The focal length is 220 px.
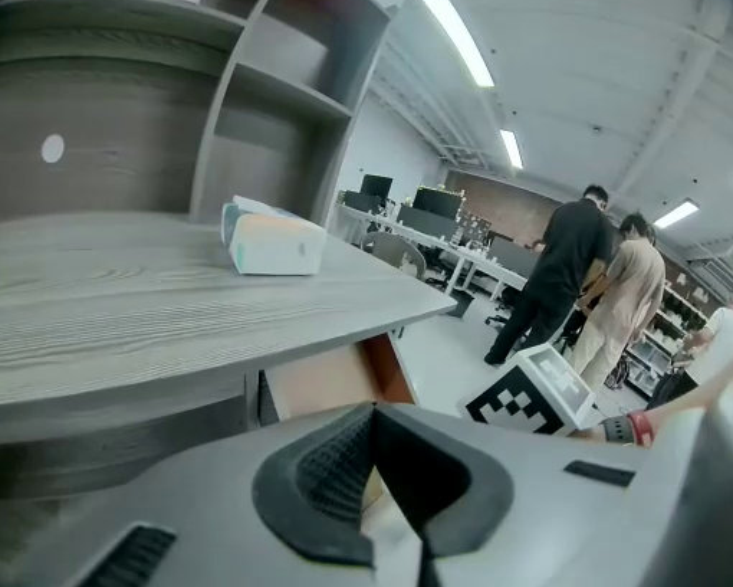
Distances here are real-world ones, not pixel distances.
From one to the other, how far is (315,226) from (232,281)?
0.099 meters

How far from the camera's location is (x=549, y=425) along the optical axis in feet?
0.351

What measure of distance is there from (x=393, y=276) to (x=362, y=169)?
3.806m

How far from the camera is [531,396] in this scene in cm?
12.1

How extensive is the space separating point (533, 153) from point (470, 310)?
3020 millimetres

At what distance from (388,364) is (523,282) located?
191.2 cm

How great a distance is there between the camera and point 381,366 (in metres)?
0.314

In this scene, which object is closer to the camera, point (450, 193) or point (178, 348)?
point (178, 348)

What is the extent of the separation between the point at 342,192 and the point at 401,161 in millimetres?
1513

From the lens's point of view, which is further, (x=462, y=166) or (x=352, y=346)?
(x=462, y=166)

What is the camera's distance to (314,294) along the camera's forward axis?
197 millimetres

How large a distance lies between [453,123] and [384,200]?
6.417 feet

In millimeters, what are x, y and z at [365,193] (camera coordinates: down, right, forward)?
(-1538, -11, 3144)

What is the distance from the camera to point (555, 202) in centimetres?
337.9

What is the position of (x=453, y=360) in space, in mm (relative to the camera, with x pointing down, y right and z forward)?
(530, 690, 1597)

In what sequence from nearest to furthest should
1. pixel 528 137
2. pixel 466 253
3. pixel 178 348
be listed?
pixel 178 348
pixel 466 253
pixel 528 137

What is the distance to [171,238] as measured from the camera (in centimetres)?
21.0

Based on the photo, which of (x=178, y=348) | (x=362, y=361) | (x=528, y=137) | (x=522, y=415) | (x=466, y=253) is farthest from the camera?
(x=528, y=137)

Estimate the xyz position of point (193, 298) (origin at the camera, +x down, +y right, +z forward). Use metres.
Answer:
(0.003, -0.122, 0.129)

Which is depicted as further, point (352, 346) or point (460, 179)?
point (460, 179)

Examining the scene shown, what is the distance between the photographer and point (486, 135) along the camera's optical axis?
300.5cm

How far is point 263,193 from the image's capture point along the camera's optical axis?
446 mm

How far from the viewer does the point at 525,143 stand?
2.668 m
